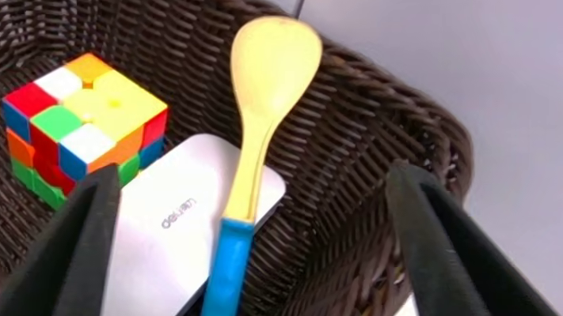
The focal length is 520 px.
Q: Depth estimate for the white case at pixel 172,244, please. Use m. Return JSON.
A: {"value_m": 0.219}
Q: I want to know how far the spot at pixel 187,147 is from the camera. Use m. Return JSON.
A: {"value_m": 0.265}
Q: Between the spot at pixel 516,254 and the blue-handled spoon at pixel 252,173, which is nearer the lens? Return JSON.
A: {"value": "blue-handled spoon at pixel 252,173"}
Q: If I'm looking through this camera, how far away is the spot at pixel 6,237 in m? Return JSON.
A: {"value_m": 0.244}
